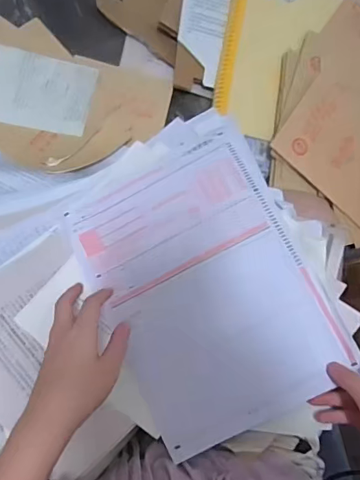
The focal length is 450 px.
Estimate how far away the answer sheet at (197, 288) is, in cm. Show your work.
Edge pixels: (156, 138), (292, 417)
Actual size ≈ 32.1 cm
Apparent size = √((292 − 156)² + (417 − 138)²) = 310 px
Distance from the camera = focal length × actual size / apparent size = 450 × 32.1 / 310 = 46.6 cm
